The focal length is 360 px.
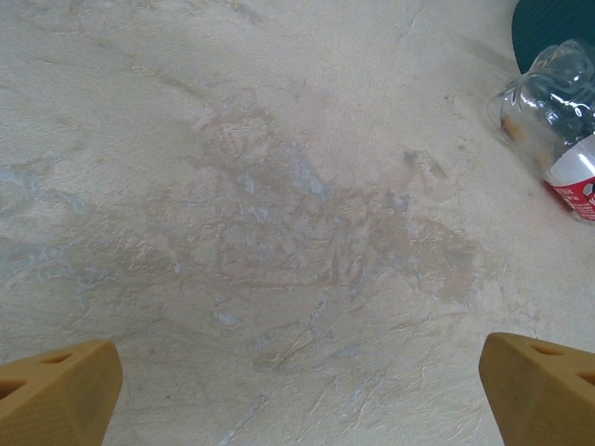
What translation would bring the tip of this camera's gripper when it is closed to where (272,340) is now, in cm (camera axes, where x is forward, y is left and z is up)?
(5.9, 1.0, -1.6)

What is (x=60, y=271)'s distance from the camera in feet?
0.436

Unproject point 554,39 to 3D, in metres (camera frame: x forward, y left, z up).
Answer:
(0.248, -0.181, 0.125)

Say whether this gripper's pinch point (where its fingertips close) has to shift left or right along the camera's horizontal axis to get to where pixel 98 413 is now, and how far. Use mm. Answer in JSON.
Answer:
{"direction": "left", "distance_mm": 48}

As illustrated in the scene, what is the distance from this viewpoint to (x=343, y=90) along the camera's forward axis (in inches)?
8.11

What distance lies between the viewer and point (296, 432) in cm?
14.5

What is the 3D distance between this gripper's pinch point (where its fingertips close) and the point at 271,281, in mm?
67

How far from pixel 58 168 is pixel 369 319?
148mm

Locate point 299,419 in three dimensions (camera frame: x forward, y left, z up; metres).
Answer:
(0.147, -0.002, -0.081)

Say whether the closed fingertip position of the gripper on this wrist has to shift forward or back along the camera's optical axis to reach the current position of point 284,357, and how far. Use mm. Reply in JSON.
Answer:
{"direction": "forward", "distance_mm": 58}

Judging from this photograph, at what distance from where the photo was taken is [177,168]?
6.28 inches

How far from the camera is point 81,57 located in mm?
159

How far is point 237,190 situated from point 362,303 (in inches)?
3.09

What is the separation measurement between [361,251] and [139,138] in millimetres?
115

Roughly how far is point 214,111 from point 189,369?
115 mm

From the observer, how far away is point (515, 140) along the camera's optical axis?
0.239m

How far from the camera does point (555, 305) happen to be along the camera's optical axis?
21.4 cm

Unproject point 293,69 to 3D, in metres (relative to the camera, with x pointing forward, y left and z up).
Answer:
(0.198, 0.000, 0.083)

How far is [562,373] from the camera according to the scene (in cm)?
6.7

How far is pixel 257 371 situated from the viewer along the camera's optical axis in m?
0.147

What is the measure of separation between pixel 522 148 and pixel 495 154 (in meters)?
0.021

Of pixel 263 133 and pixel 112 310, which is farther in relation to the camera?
pixel 263 133

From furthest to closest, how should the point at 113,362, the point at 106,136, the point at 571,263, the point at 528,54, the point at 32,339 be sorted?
1. the point at 528,54
2. the point at 571,263
3. the point at 106,136
4. the point at 32,339
5. the point at 113,362

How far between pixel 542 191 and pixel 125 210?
0.254 meters

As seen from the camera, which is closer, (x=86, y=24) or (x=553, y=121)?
(x=86, y=24)

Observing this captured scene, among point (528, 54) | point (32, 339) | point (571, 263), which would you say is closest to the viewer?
point (32, 339)

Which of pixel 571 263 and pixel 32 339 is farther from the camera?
pixel 571 263
